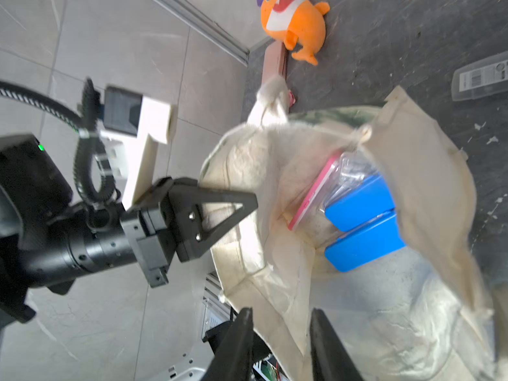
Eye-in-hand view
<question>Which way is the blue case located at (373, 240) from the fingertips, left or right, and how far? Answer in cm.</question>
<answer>12.4 centimeters to the right</answer>
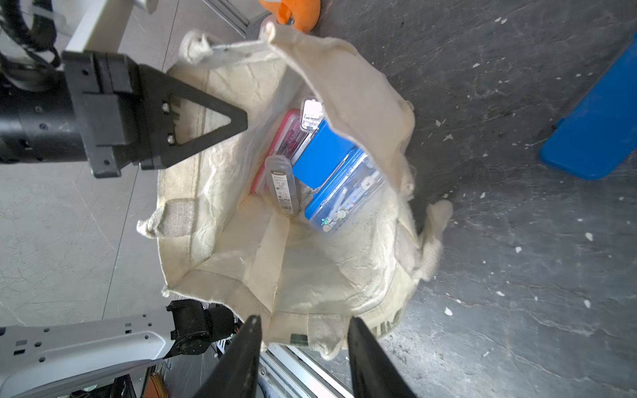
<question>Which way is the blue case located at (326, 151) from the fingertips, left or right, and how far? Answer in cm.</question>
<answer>2.3 centimeters to the right</answer>
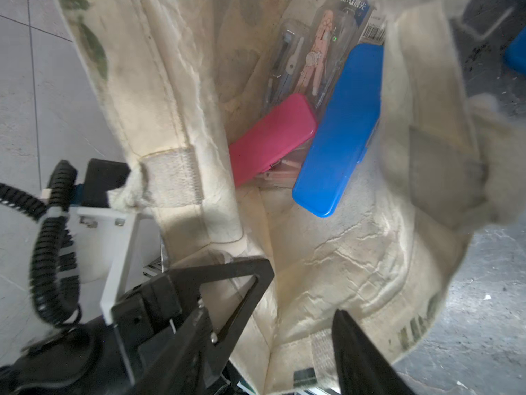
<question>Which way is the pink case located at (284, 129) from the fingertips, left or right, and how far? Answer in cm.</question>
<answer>0.7 centimeters to the right</answer>
